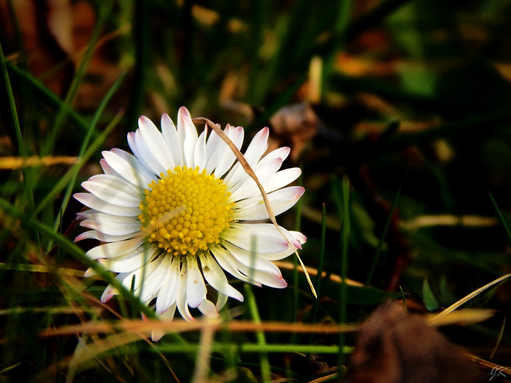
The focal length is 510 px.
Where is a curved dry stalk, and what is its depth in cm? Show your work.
Position in the image: (257, 182)
Opposite edges: (202, 117), (315, 296)
Size in pixels = √((315 − 202)² + (296 − 117)²) = 212 px
Actual size ≈ 2.0 cm
Depth = focal length × actual size / size in pixels = 510 × 2.0 / 212 = 4.8 cm
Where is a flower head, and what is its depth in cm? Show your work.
Position in the image: (188, 215)
Opposite edges: (78, 217), (295, 202)
Size in pixels = √((295 − 78)² + (217 − 202)²) = 218 px
Actual size ≈ 2.1 cm
Depth = focal length × actual size / size in pixels = 510 × 2.1 / 218 = 4.9 cm
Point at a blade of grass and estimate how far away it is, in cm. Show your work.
Position in the image: (344, 267)
Opposite edges: (341, 376), (347, 175)
Size in pixels = √((347 − 341)² + (376 − 175)²) = 201 px
Actual size ≈ 1.8 cm
Depth = focal length × actual size / size in pixels = 510 × 1.8 / 201 = 4.6 cm
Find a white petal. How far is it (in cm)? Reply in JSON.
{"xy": [249, 271], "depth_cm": 4.6}
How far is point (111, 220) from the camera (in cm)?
4.9
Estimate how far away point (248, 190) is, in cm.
5.1
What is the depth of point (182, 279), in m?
0.047
